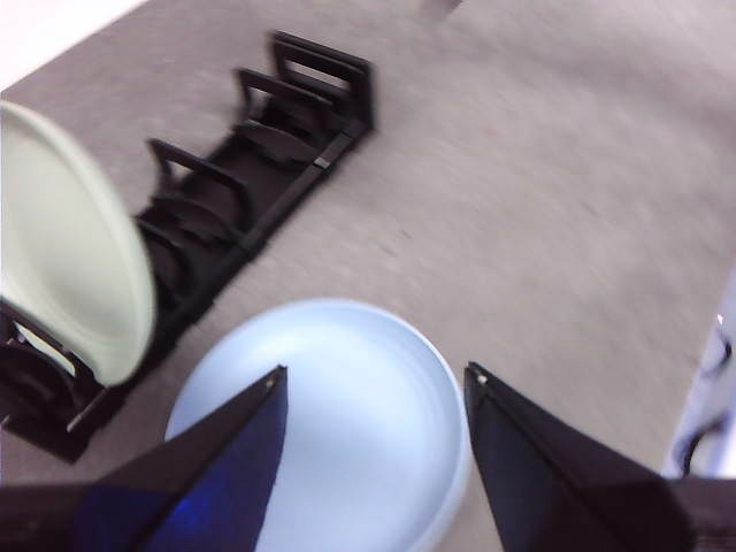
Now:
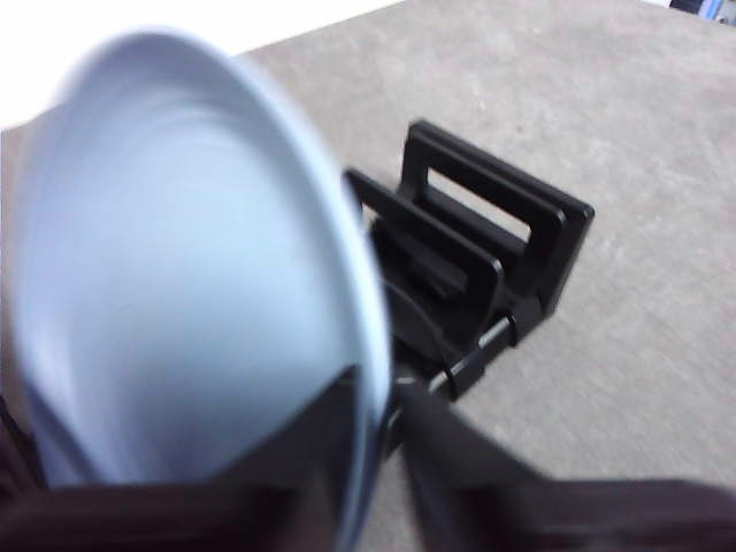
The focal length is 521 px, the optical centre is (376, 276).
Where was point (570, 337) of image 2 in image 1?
[385, 140]
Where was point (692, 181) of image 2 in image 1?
[459, 35]
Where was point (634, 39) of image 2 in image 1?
out of view
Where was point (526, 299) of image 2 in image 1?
[350, 121]
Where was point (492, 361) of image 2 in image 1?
[341, 159]
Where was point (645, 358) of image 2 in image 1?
[424, 140]
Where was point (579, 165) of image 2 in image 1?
[390, 39]
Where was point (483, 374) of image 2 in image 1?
[339, 167]
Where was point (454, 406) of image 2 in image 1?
[327, 185]
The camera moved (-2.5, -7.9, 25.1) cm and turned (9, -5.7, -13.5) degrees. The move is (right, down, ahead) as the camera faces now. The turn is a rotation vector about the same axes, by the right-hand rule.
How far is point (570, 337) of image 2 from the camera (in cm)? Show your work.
In image 1: (385, 140)
Lens distortion: small
Corrected for the turn = (385, 140) rotated by (-9, 5.7, 13.5) degrees = (457, 235)
Disparity in x = 457 - 570 = -113 px
Pixels from centre = 457 - 376 = 81 px
Depth = (focal length · move right - pixels from centre · move ahead) / disparity = (521 · (-2.5) - 81 · 25.1) / (-113) = (-1302.5 - 2033.1) / (-113) = -3335.6 / (-113) = 29.5 cm
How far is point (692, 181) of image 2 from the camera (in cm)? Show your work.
In image 1: (459, 35)
Lens distortion: small
Corrected for the turn = (459, 35) rotated by (-9, 5.7, 13.5) degrees = (550, 154)
Disparity in x = 550 - 692 = -142 px
Pixels from centre = 550 - 376 = 174 px
Depth = (focal length · move right - pixels from centre · move ahead) / disparity = (521 · (-2.5) - 174 · 25.1) / (-142) = (-1302.5 - 4367.4) / (-142) = -5669.9 / (-142) = 39.9 cm
